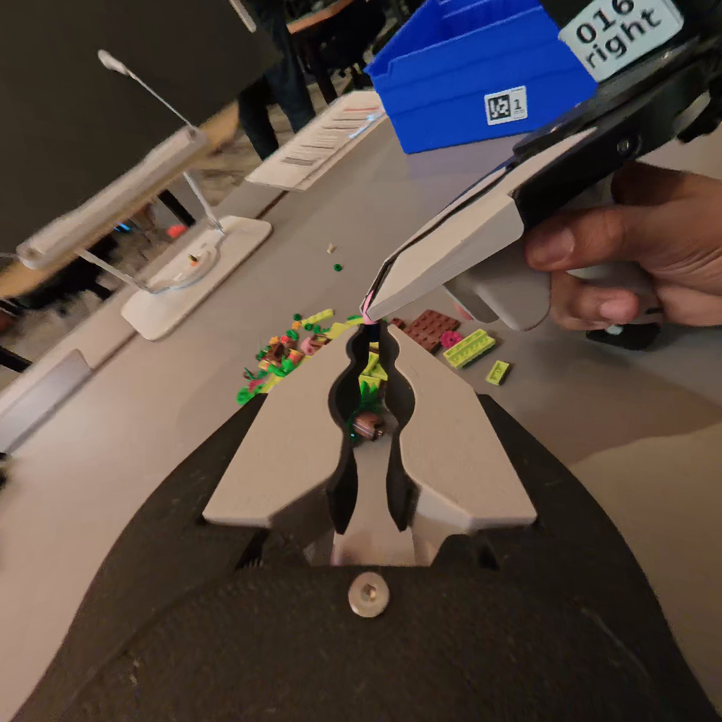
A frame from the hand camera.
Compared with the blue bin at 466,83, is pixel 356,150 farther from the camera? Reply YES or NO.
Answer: YES.
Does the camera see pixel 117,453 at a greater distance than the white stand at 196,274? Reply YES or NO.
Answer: NO.
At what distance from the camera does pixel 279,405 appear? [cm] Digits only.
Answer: 9.2
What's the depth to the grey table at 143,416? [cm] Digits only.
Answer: 35.7
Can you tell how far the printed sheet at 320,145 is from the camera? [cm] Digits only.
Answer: 60.3
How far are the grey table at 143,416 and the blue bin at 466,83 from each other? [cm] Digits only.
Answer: 47.4
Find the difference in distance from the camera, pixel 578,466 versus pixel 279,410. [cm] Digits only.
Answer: 8.5
